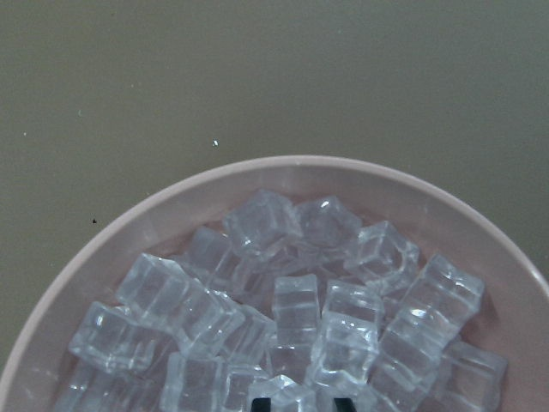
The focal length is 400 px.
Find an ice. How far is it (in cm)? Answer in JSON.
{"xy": [296, 311], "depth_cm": 17.7}
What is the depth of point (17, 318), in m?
0.22
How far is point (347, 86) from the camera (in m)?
0.24
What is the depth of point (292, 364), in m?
0.18
